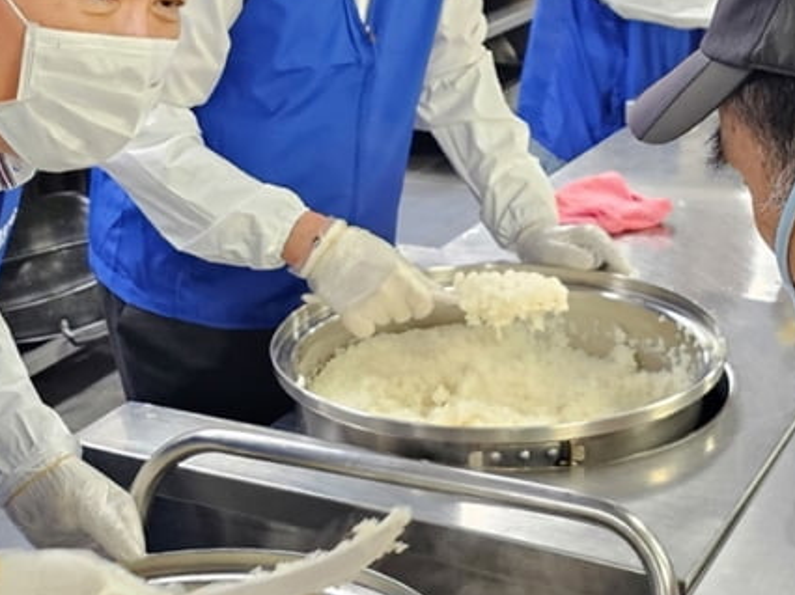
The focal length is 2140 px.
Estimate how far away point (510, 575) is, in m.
1.63
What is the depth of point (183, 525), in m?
1.81
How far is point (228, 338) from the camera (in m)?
2.35
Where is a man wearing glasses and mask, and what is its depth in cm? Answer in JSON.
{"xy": [320, 27], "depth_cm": 228.2}
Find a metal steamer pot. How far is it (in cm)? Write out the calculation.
Position in the image: (543, 441)
Opposite edges: (290, 396), (728, 364)
Span in pixels = sqrt((728 - 290)^2 + (396 - 364)^2) = 439 px
Actual span ≈ 39.6 cm
Distance from the camera = focal length * actual span / span in pixels = 2140 * 39.6 / 439 = 193.0 cm
